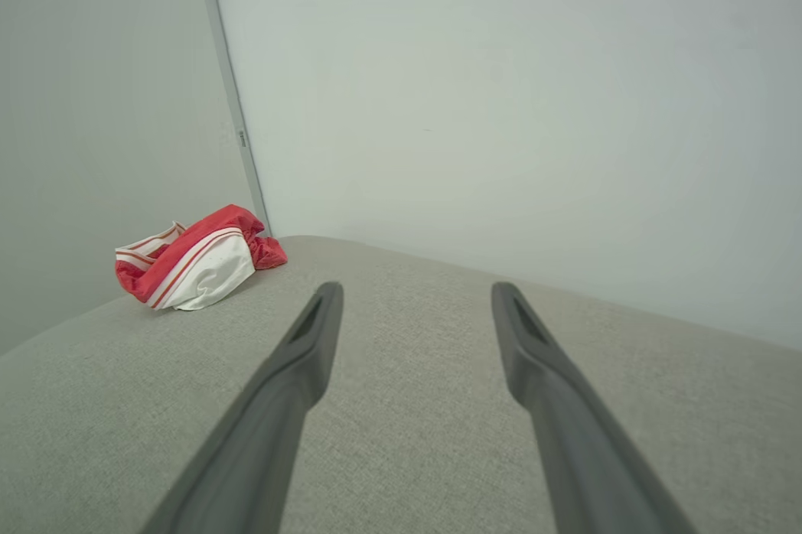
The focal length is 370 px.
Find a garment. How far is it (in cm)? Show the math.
Position in the image: (185, 266)
Endpoints: (130, 292), (263, 229)
Apparent size = sqrt((263 - 130)^2 + (292 - 229)^2) = 147 px
Actual size ≈ 19.8 cm
Distance = focal length * actual size / apparent size = 370 * 19.8 / 147 = 49.8 cm
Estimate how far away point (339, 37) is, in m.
0.718
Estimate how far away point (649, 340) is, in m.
0.337
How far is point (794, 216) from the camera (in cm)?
42.3
